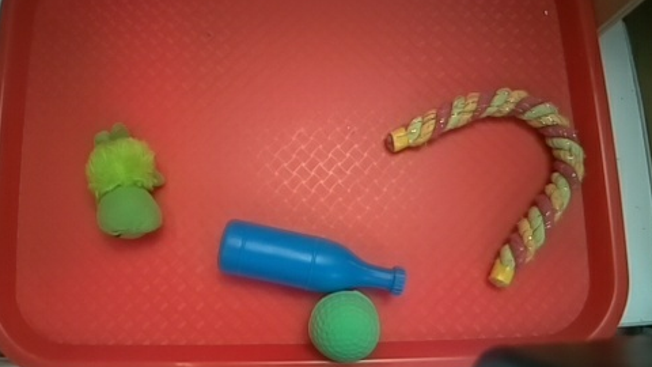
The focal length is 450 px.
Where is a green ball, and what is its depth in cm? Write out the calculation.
Pixel: (344, 325)
Endpoints: (309, 326), (381, 326)
Span in pixels = 381 - 309 = 72 px
Real span ≈ 4.0 cm
Distance from the camera = focal length * real span / span in pixels = 450 * 4.0 / 72 = 25.0 cm
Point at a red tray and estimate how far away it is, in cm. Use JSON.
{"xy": [296, 37], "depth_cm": 28.9}
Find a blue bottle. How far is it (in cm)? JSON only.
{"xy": [304, 260], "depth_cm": 25.0}
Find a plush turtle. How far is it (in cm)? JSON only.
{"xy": [124, 184], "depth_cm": 25.3}
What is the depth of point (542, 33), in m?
0.291
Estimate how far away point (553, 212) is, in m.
0.270
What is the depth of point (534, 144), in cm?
28.4
